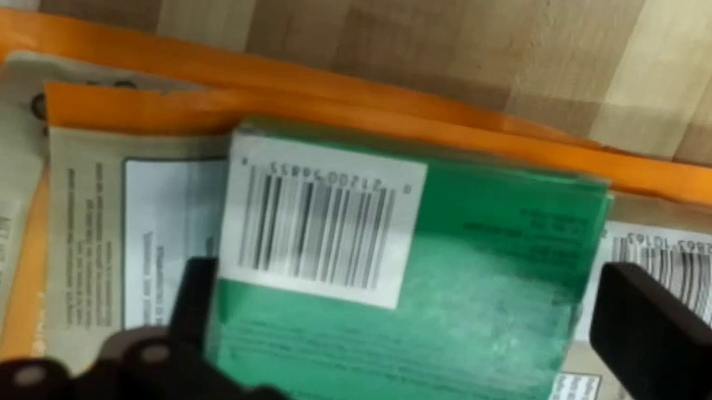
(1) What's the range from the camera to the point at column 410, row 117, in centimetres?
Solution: 18.2 centimetres
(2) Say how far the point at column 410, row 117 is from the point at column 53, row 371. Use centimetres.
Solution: 11.2 centimetres
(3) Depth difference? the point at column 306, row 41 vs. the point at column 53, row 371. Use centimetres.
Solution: 10.4 centimetres
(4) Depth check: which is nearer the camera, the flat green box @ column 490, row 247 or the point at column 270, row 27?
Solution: The flat green box @ column 490, row 247
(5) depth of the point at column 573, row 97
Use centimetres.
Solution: 21.7 centimetres
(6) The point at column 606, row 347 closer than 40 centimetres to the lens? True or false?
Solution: True
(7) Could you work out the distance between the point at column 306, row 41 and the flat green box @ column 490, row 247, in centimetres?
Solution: 8.7 centimetres
